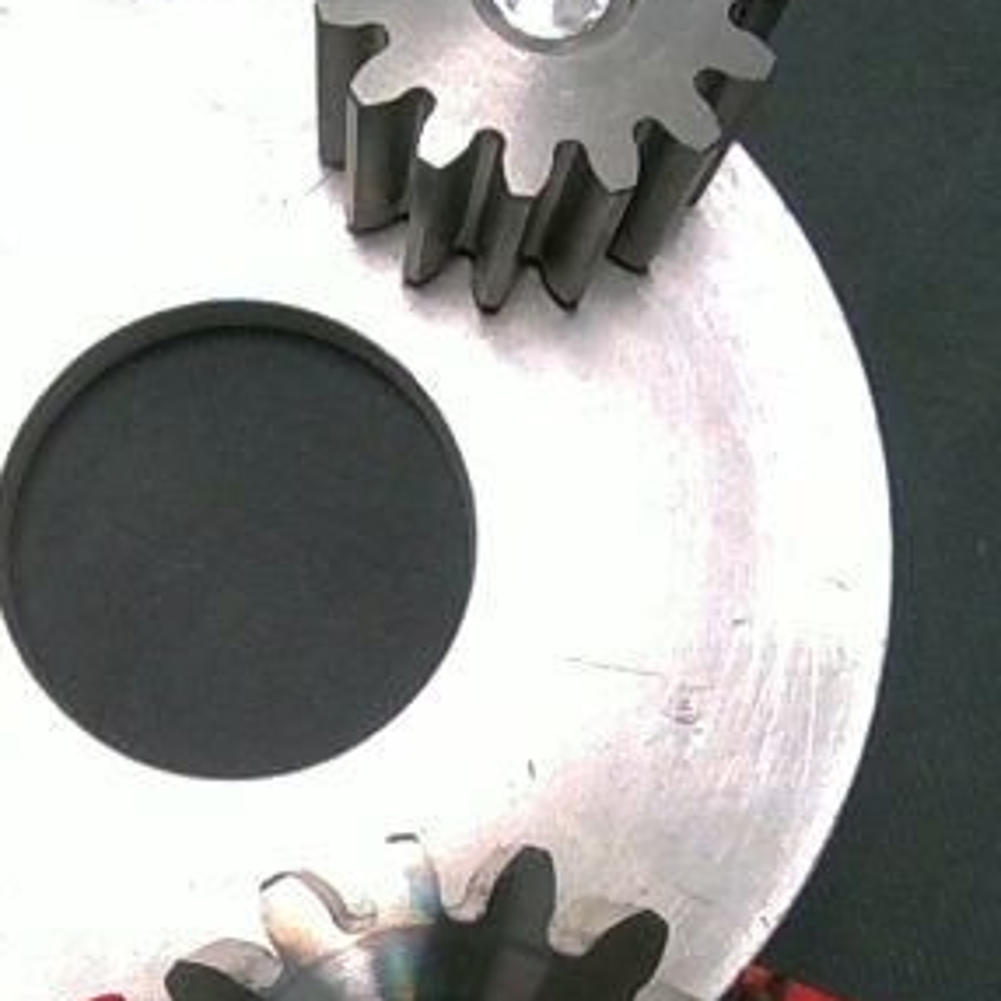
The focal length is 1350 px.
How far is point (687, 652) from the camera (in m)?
0.144
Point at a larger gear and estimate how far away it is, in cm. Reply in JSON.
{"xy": [547, 57], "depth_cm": 12.0}
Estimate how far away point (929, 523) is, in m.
0.150
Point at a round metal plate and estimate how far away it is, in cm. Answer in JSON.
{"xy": [64, 159], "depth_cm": 14.8}
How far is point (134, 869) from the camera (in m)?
0.142
